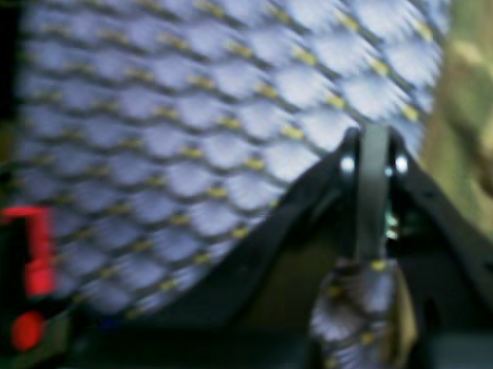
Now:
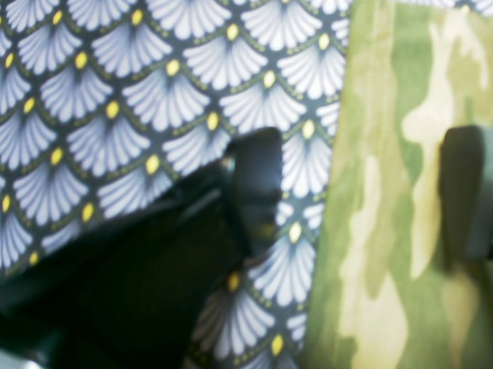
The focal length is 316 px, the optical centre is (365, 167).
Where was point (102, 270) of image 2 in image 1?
on the gripper
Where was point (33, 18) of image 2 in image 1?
out of view
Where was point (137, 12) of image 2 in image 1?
out of view
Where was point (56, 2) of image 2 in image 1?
out of view
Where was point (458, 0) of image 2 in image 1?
out of view
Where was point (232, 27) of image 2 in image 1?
out of view
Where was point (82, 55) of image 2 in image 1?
out of view
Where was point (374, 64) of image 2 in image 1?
out of view
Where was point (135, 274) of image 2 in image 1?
on the gripper
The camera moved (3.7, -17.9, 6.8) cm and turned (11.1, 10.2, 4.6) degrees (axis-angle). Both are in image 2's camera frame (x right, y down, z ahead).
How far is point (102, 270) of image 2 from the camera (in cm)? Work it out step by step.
Same point in image 1: it moves with the camera, so can't triangulate
Depth: about 5.3 cm
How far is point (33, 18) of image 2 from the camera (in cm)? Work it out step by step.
Same point in image 1: out of view, so can't triangulate
Depth: about 13.6 cm
